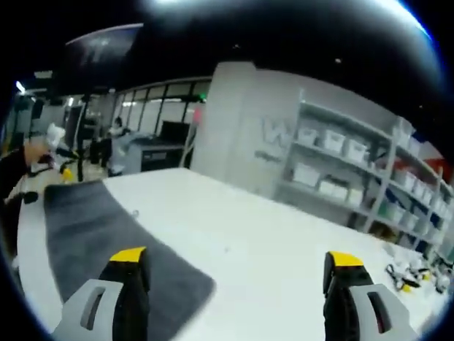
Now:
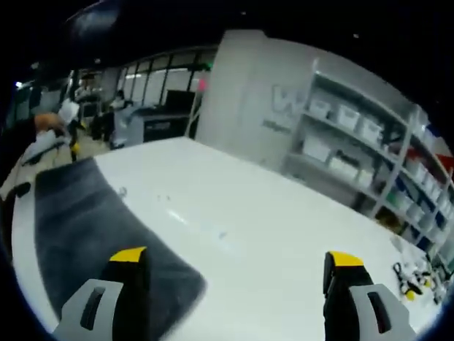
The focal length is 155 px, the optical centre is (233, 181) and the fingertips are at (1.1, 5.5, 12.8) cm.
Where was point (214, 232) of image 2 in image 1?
[220, 246]
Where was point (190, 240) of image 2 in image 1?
[199, 252]
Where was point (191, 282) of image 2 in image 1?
[204, 283]
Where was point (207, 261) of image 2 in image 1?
[215, 267]
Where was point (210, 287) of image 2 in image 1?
[220, 288]
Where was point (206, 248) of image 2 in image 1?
[213, 258]
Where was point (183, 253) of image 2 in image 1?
[194, 261]
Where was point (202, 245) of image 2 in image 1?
[210, 256]
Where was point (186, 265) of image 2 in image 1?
[197, 270]
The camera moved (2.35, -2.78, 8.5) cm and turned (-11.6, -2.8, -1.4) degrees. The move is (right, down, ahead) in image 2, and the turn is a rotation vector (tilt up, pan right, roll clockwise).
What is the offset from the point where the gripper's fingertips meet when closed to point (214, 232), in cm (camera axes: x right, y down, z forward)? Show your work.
Match in image 1: (220, 246)
Lens distortion: too large to triangulate
Depth: about 37.3 cm
Right of the camera: about -4.6 cm
Down from the camera: about 12.8 cm
Offset = (right, down, depth) - fingertips = (-4.6, 12.8, 37.3) - (1.1, 5.5, 12.8) = (-5.7, 7.3, 24.5) cm
Would the fingertips close on that exact spot? no
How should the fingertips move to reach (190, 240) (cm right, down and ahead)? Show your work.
Match in image 1: (199, 252)
Lens distortion: too large to triangulate
Depth: about 33.1 cm
Right of the camera: about -9.8 cm
Down from the camera: about 13.6 cm
Offset = (right, down, depth) - fingertips = (-9.8, 13.6, 33.1) - (1.1, 5.5, 12.8) = (-10.9, 8.1, 20.3) cm
Would the fingertips close on that exact spot? no
